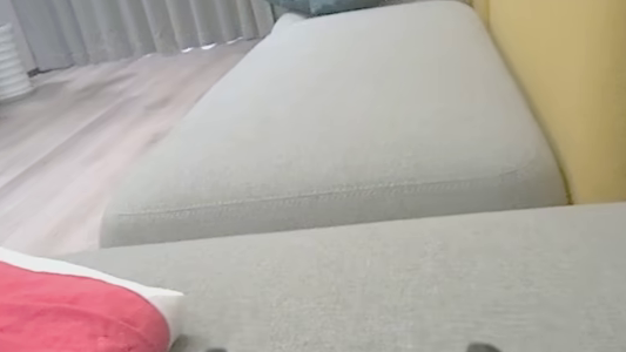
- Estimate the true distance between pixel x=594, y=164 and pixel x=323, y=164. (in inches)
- 11.4 in.
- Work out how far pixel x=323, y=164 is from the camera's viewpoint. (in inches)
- 26.9 in.
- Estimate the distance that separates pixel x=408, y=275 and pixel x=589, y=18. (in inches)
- 14.5 in.
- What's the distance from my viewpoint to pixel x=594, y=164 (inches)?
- 23.3 in.
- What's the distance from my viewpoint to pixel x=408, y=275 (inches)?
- 14.8 in.
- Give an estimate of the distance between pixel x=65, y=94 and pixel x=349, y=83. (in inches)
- 111.7 in.
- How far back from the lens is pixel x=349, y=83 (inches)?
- 36.4 in.
